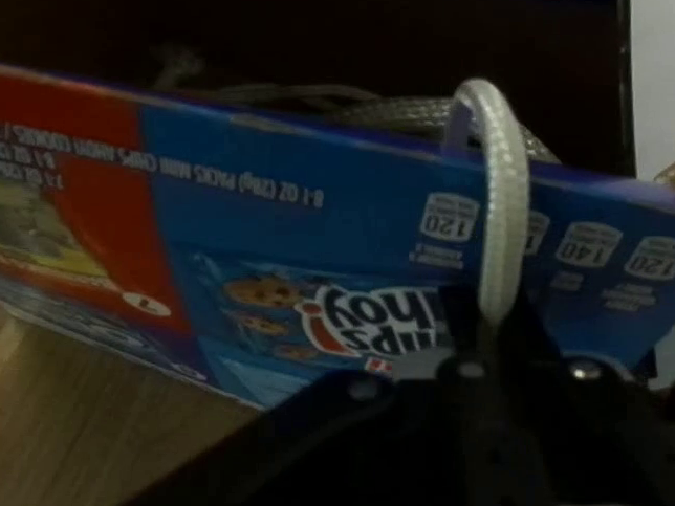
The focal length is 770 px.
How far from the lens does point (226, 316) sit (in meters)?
0.217

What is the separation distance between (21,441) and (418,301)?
248 mm

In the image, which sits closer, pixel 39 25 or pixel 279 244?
pixel 279 244

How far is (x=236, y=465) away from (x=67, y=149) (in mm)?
83

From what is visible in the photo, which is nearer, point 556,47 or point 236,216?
point 236,216

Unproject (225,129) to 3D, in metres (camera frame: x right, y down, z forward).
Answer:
(-0.020, -0.022, 0.138)

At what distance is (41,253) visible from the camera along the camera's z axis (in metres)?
0.214

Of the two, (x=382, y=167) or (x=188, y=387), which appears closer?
(x=382, y=167)

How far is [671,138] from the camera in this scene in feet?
0.654

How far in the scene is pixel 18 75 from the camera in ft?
0.451

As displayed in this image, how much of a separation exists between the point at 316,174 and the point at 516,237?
3.9 cm

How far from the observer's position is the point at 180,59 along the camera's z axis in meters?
0.413

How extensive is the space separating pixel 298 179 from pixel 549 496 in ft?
0.254

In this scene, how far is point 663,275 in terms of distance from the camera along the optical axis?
0.155m

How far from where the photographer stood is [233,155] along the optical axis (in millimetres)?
144

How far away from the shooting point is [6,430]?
351 millimetres

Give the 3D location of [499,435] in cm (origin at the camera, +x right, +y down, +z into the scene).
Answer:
(2.2, 2.4, 10.3)

